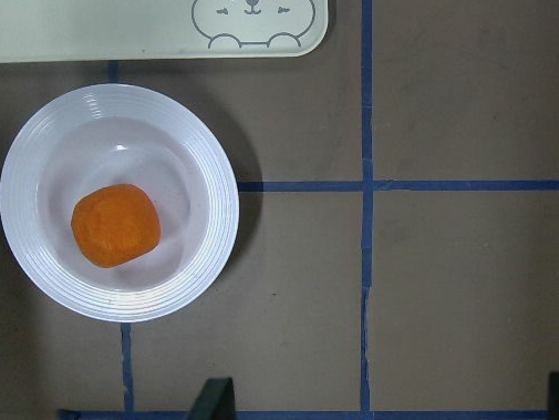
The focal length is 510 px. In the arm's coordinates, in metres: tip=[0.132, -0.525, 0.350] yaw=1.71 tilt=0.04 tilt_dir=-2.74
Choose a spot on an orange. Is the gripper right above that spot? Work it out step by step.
Orange: at (115, 219)
Spot straight below the gripper: (367, 239)
Gap right in the picture ≈ -0.213 m
Gap up in the picture ≈ 0.031 m
Picture right, in the arm's axes = (cos(yaw), sin(yaw)) = (cos(1.71), sin(1.71)) = (-0.139, 0.990)
Picture up, in the arm's axes = (-sin(yaw), cos(yaw)) = (-0.990, -0.139)
Move = gap right · picture right + gap up · picture up = -0.213 · (-0.139, 0.990) + 0.031 · (-0.990, -0.139) = (-0.001, -0.215) m
Goal = tip + move = (0.132, -0.525) + (-0.001, -0.215) = (0.131, -0.740) m
Length of the move = √((-0.001)² + (-0.215)²) = 0.215 m
Lined up (within 0.02 m)? 0.215 ≥ 0.02, so no
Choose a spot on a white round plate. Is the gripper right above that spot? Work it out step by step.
White round plate: at (105, 134)
Spot straight below the gripper: (367, 239)
Gap right in the picture ≈ -0.242 m
Gap up in the picture ≈ 0.106 m
Picture right, in the arm's axes = (cos(yaw), sin(yaw)) = (cos(1.71), sin(1.71)) = (-0.139, 0.990)
Picture up, in the arm's axes = (-sin(yaw), cos(yaw)) = (-0.990, -0.139)
Move = gap right · picture right + gap up · picture up = -0.242 · (-0.139, 0.990) + 0.106 · (-0.990, -0.139) = (-0.071, -0.254) m
Goal = tip + move = (0.132, -0.525) + (-0.071, -0.254) = (0.061, -0.779) m
Length of the move = √((-0.071)² + (-0.254)²) = 0.264 m
Lined up (within 0.02 m)? 0.264 ≥ 0.02, so no
